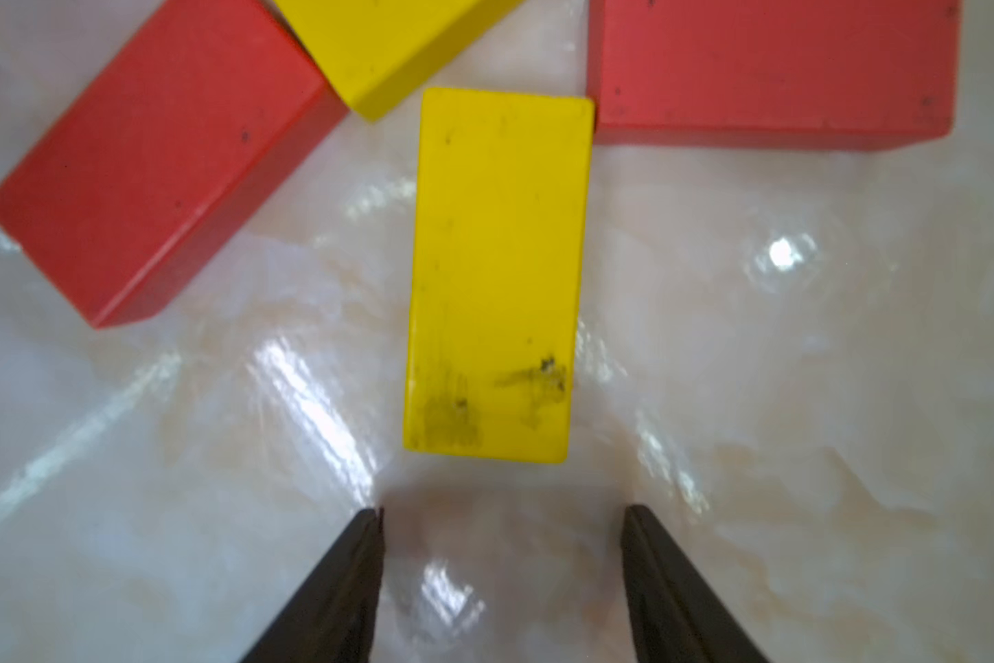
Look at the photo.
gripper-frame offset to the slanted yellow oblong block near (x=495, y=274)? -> Left 0.1 centimetres, up 5.0 centimetres, forward 1.2 centimetres.
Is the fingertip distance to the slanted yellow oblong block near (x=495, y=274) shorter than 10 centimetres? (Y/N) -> Y.
